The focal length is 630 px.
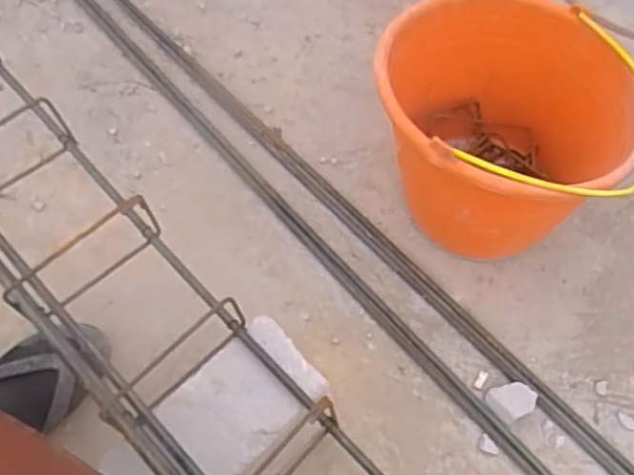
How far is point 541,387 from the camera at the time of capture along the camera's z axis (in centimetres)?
73.9

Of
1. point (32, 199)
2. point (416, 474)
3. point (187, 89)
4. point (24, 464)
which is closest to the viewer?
point (24, 464)

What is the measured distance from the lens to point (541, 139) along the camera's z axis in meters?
0.891

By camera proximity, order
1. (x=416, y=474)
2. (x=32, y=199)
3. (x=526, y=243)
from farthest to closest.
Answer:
(x=32, y=199) > (x=526, y=243) > (x=416, y=474)

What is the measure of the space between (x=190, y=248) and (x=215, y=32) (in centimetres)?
41.0

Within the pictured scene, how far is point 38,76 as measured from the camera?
108.1 centimetres

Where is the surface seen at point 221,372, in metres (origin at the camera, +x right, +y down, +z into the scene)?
(-0.091, 0.132, 0.618)

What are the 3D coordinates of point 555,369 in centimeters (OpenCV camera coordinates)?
(30.3, 16.8, 76.1)

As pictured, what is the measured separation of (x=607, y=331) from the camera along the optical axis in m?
0.780

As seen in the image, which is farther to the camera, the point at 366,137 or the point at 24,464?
the point at 366,137

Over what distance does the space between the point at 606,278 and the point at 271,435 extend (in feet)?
1.694

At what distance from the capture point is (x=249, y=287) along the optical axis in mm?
841

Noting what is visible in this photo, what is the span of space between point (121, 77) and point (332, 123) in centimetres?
33.6

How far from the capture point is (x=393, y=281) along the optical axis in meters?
0.833

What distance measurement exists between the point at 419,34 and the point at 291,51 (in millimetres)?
286

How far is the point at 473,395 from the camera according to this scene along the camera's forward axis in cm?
73.8

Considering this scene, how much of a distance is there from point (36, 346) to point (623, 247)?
2.503ft

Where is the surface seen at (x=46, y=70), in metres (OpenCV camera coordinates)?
(-0.419, -0.257, 1.089)

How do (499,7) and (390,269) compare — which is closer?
(499,7)

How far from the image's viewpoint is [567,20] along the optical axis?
727 millimetres

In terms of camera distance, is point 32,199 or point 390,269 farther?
point 32,199

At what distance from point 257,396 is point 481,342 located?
0.314 metres

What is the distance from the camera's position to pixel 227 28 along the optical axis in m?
1.103
